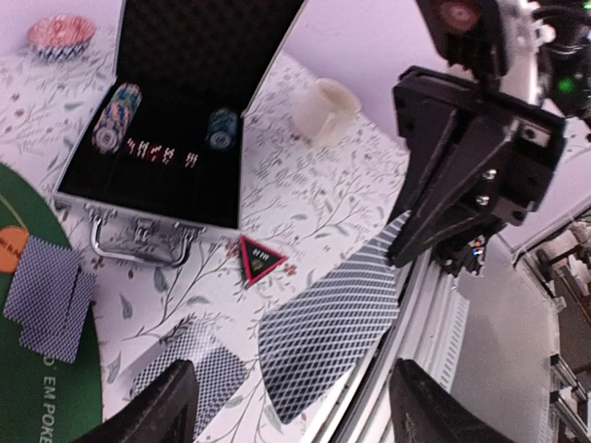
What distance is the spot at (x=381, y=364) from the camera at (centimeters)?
about 35.2 centimeters
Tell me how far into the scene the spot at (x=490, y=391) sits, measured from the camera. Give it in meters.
about 0.403 meters
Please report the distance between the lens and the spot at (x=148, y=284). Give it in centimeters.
about 28.1 centimeters
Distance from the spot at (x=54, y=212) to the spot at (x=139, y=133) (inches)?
about 5.8 inches
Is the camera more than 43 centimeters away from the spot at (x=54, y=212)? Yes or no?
no
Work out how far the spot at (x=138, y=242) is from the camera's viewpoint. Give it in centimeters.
about 29.9 centimeters
